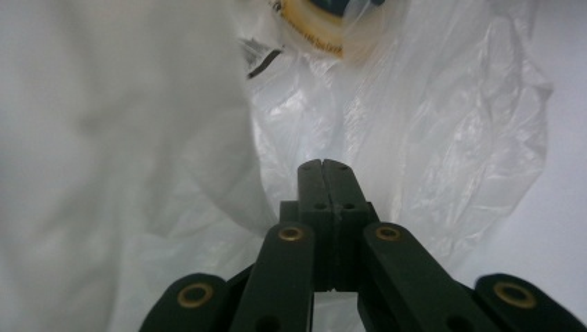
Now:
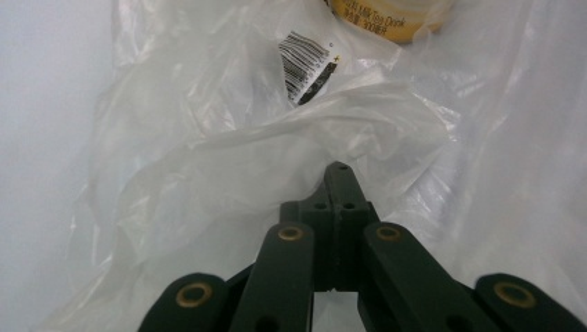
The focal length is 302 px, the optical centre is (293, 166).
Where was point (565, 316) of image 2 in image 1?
on the gripper
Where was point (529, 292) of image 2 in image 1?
on the gripper
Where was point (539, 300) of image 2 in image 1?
on the gripper
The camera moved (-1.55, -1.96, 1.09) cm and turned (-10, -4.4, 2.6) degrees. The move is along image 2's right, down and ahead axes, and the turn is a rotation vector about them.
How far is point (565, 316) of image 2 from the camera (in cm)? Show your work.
In image 1: it moves with the camera, so can't triangulate
Depth ≈ 5.1 cm
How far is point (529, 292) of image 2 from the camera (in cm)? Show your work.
In image 1: it moves with the camera, so can't triangulate
Depth ≈ 5.6 cm
